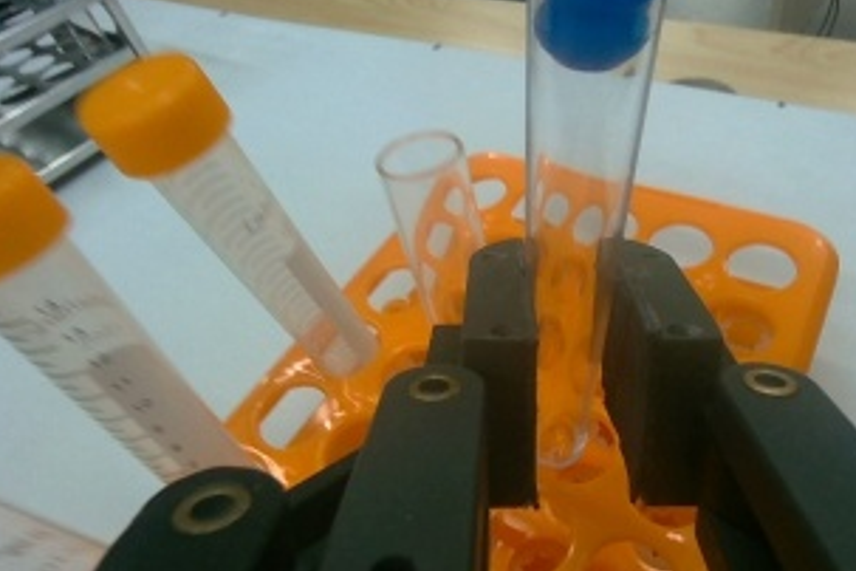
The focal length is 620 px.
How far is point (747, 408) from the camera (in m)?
0.069
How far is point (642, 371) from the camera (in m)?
0.080
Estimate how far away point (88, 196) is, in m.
0.319
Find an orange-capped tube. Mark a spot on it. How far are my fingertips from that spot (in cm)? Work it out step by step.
Where the fingertips would meet: at (570, 335), depth ~ 11.2 cm
Orange-capped tube: at (153, 114), depth ~ 9.7 cm
Forward = object depth - fingertip depth = 9.7 - 11.2 = -1.5 cm
Right of the fingertips ~ -6.7 cm
Down from the fingertips ~ -3.6 cm
Distance = sqrt(forward**2 + right**2 + down**2) = sqrt((-1.5)**2 + (-6.7)**2 + (-3.6)**2) = 7.8 cm
